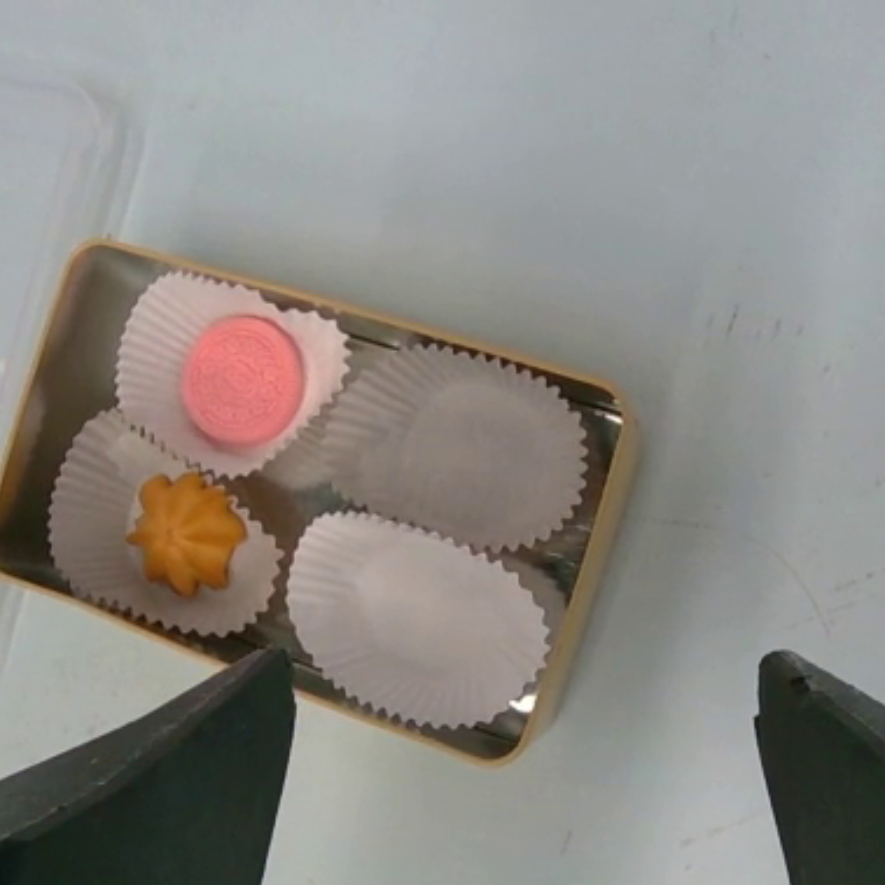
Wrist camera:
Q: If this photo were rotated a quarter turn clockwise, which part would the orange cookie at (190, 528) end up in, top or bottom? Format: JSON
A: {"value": "top"}
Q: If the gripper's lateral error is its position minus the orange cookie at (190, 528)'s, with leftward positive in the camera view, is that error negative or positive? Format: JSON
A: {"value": "negative"}
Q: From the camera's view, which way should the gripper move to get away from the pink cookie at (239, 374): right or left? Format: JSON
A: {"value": "right"}
